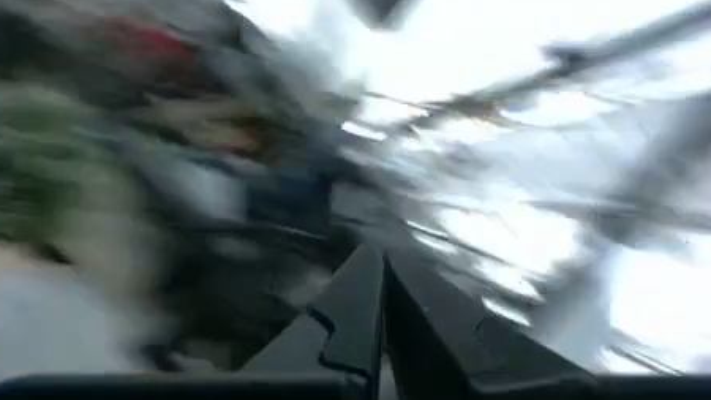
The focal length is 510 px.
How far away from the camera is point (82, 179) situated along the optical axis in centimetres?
50.3

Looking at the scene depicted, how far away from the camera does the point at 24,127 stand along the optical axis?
466mm

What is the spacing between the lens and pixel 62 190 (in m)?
0.49

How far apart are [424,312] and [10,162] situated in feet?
1.65

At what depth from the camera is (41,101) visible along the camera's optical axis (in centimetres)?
48.3

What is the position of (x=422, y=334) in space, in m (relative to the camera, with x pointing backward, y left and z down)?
(-0.075, -0.010, 0.019)

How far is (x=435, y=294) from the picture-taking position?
82mm

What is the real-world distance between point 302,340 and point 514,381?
0.03m

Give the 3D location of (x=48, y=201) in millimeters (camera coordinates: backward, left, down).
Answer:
(-475, 294, 2)

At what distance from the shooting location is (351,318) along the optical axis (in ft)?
0.24

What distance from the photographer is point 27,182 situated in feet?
1.52

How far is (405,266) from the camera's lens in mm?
95

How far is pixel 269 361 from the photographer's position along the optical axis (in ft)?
0.20

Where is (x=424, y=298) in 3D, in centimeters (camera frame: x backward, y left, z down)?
(-8.1, -1.1, 1.5)
